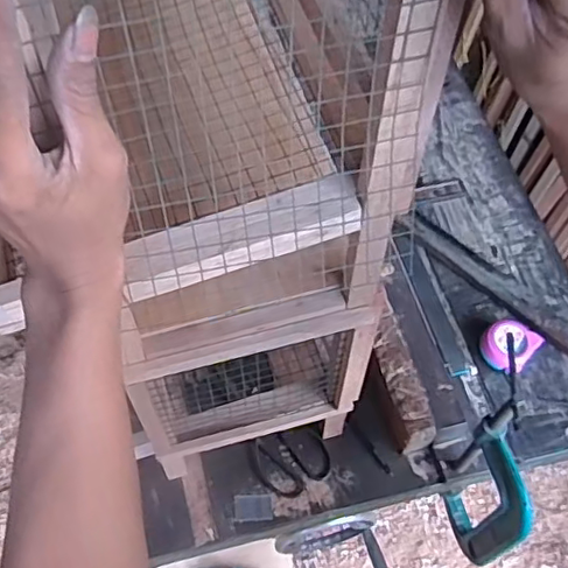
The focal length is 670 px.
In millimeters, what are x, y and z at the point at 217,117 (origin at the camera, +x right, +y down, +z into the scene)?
(-52, -127, 545)

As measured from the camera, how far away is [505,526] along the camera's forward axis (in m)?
0.69

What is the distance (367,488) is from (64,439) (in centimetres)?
53.8

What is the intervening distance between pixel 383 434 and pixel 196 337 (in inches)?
14.76

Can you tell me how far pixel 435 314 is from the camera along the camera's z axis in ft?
3.04

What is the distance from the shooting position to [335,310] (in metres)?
0.56

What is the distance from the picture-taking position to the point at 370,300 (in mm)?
560

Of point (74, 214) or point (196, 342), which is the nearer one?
point (74, 214)

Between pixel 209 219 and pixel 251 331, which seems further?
pixel 251 331

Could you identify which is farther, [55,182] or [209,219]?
[209,219]

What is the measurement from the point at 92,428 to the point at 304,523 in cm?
50.0

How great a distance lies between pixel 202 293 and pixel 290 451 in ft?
1.11

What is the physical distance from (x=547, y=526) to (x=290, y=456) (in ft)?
3.10

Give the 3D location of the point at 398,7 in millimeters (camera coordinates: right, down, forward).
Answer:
(55, -130, 341)

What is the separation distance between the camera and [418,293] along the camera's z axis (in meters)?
0.94

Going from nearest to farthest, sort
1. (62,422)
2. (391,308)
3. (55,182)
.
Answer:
(55,182) → (62,422) → (391,308)

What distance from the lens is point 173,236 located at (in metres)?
0.40

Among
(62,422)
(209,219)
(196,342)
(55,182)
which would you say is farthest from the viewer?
(196,342)

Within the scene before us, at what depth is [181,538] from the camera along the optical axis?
2.462ft

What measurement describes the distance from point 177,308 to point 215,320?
0.03 metres

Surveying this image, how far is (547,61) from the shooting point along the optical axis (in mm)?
310

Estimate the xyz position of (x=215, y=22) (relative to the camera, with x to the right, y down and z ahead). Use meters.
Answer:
(-0.060, -0.222, 0.614)

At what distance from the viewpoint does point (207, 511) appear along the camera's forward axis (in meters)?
0.77
